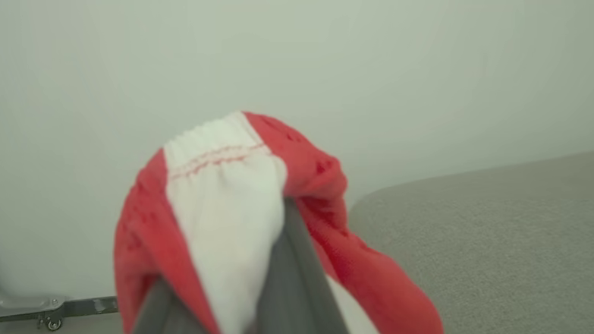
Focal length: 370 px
As far as I can tell, the surface at column 480, row 128 is 86 cm from the camera.
From the viewpoint of this photo, the surface at column 425, row 69 is 82 cm away.
Between the surface at column 425, row 69 and the surface at column 495, row 63, the distance is 13 cm.
The camera is separated from the surface at column 31, row 251 by 90 cm.
The camera is separated from the surface at column 219, row 45 by 78 cm.
The distance between the lens and the surface at column 126, row 170 is 85 cm.
The surface at column 238, row 64 sits 79 cm from the camera.
The Euclidean distance from the surface at column 126, row 170 to the surface at column 31, row 251 measures 38 cm.
